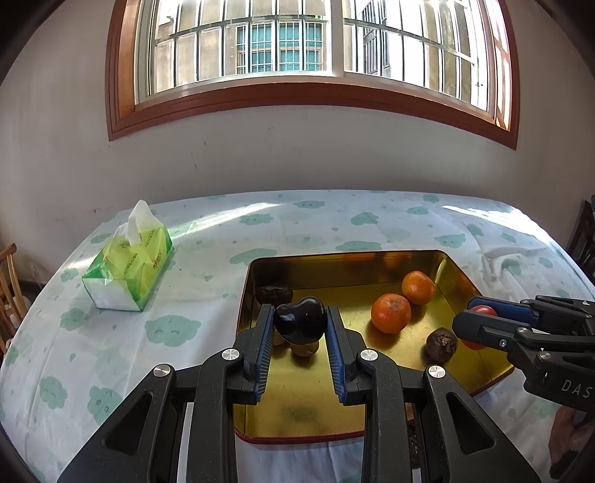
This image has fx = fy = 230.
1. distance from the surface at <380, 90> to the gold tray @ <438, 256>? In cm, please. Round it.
52 cm
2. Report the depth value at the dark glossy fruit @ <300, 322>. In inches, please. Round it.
4 in
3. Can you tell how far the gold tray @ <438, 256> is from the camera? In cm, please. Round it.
25 cm
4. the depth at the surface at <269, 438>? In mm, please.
95 mm
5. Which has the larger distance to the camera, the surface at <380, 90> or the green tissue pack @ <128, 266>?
The surface at <380, 90>
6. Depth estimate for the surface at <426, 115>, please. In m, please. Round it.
0.53 m
